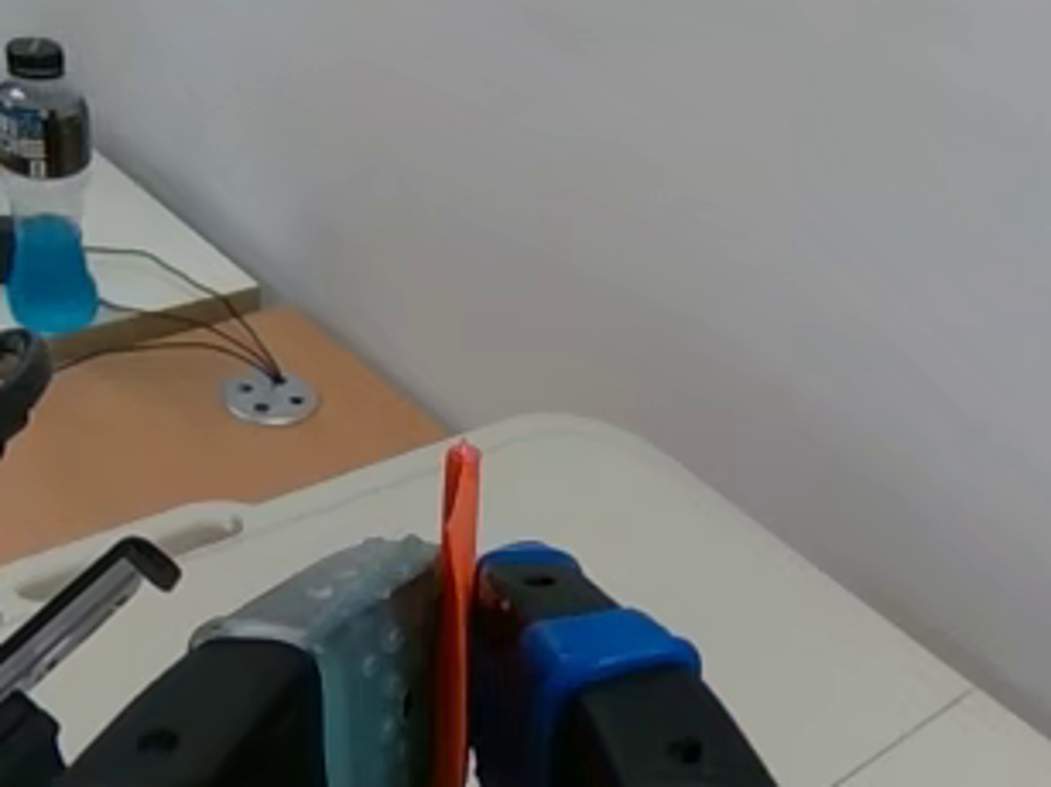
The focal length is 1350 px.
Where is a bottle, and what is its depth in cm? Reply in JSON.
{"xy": [42, 124], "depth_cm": 94.4}
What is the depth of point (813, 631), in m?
0.615
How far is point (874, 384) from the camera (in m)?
0.752
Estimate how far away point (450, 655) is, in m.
0.124
